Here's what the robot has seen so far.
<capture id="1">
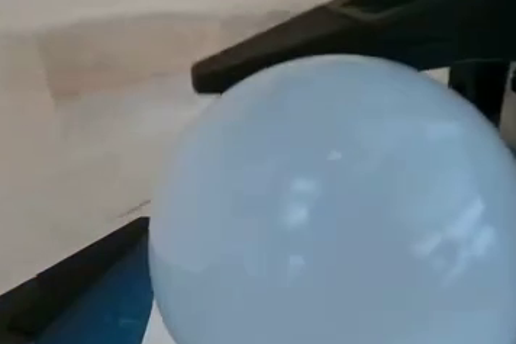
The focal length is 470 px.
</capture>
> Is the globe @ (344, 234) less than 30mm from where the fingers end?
No.
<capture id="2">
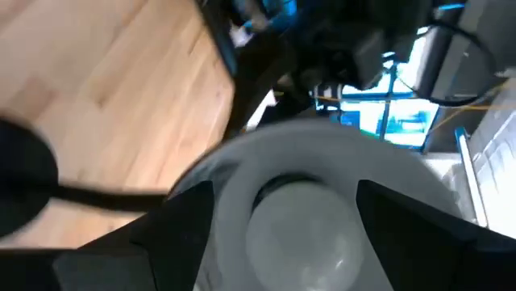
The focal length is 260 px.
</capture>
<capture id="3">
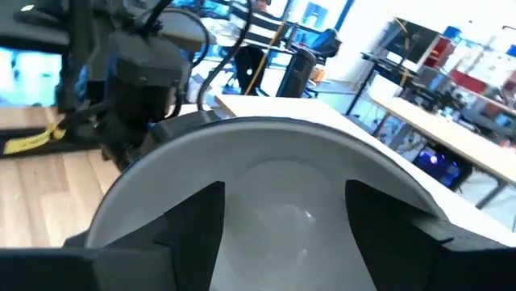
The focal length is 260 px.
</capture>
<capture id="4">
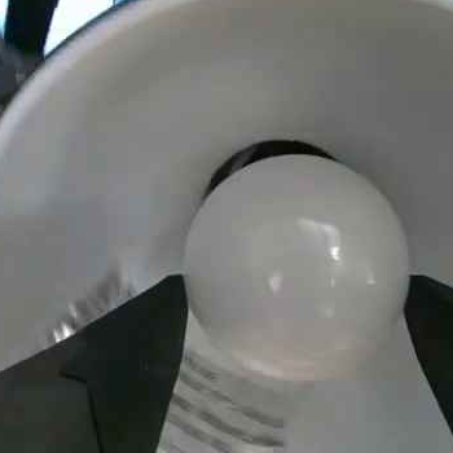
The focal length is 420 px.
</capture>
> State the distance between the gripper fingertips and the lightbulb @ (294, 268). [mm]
18mm.
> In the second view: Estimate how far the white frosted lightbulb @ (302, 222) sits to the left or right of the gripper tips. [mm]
11mm to the right.
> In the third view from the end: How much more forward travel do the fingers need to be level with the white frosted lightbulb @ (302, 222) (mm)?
20mm.
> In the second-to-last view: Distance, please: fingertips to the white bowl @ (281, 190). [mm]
8mm.
